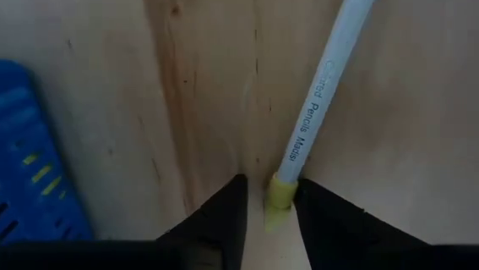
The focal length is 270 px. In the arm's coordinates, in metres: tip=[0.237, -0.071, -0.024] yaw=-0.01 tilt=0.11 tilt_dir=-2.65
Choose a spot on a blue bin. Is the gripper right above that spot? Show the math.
Blue bin: at (29, 204)
Going straight down, the gripper lands at: (277, 191)
Offset right in the image ≈ -0.081 m
Offset up in the image ≈ 0.007 m, after correcting for the viewing angle (in raw pixels, the point is below the landing spot)
Image right, in the arm's axes = (cos(yaw), sin(yaw)) = (cos(-0.01), sin(-0.01)) = (1.000, -0.010)
Image up, in the arm's axes = (-sin(yaw), cos(yaw)) = (0.010, 1.000)
Move = offset right × image right + offset up × image up = -0.081 × (1.000, -0.010) + 0.007 × (0.010, 1.000) = (-0.081, 0.008) m
Goal = tip + move = (0.237, -0.071) + (-0.081, 0.008) = (0.156, -0.063) m
Length of the move = √((-0.081)² + 0.008²) = 0.081 m
Lined up (within 0.02 m)? 0.081 ≥ 0.02, so no
